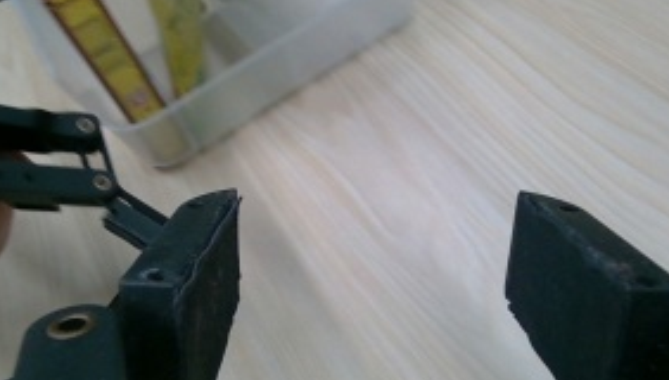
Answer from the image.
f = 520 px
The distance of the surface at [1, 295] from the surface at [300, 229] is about 18.2 centimetres.
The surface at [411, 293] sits 25.4 centimetres from the camera.
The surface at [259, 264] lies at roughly 27.8 centimetres from the camera.
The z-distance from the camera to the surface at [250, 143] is 32.7 centimetres.
